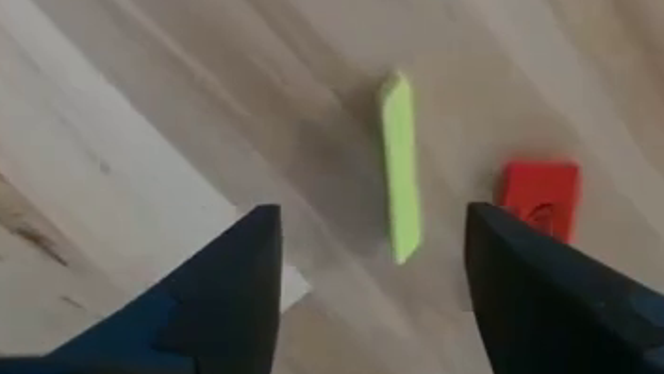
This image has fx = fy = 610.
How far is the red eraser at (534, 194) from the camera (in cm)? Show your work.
Real size: about 2.3 cm
Opposite edges: (494, 186), (577, 203)
Apparent size = sqrt((577 - 494)^2 + (203 - 186)^2) = 85 px
Depth = focal length * real size / apparent size = 610 * 2.3 / 85 = 16.5 cm
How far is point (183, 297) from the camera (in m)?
0.07
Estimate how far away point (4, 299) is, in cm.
18.8
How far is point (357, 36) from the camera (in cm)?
16.8
